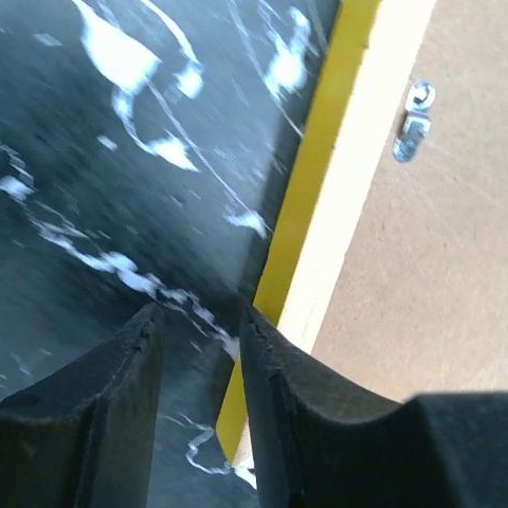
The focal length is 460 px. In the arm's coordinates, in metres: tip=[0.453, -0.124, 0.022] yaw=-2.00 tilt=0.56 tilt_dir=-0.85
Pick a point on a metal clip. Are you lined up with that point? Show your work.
Metal clip: at (421, 94)
Where the gripper would land: (195, 306)
Offset right in the picture ≈ 0.075 m
Offset up in the picture ≈ 0.067 m
Picture right, in the arm's axes = (cos(yaw), sin(yaw)) = (cos(-2.00), sin(-2.00)) = (-0.416, -0.909)
Picture up, in the arm's axes = (-sin(yaw), cos(yaw)) = (0.909, -0.416)
Move = offset right × picture right + offset up × picture up = 0.075 × (-0.416, -0.909) + 0.067 × (0.909, -0.416) = (0.030, -0.096) m
New position = tip + move = (0.453, -0.124) + (0.030, -0.096) = (0.483, -0.220) m
Length of the move = √(0.030² + (-0.096)²) = 0.101 m
Lined up (within 0.02 m)? 0.101 ≥ 0.02, so no
